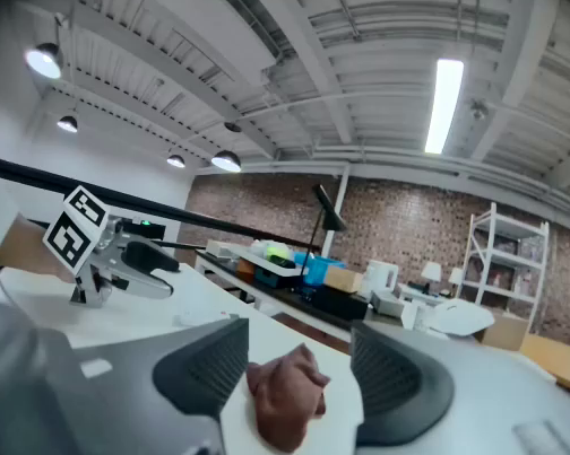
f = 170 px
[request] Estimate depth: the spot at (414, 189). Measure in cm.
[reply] around 227.2 cm
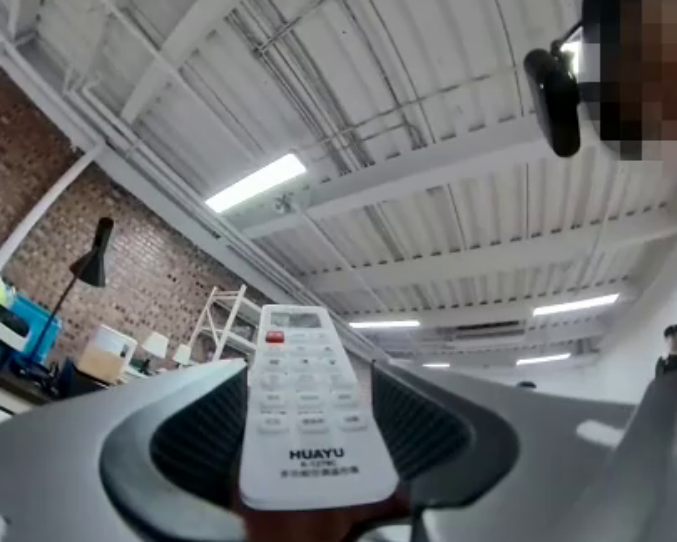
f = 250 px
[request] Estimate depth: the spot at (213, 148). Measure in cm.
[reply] around 228.9 cm
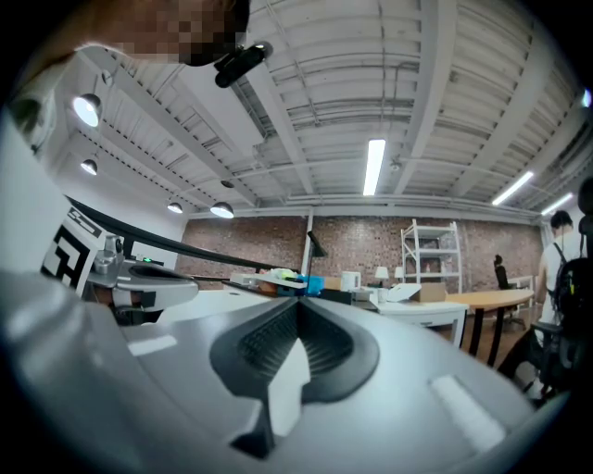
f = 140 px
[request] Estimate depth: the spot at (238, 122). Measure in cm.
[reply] around 156.5 cm
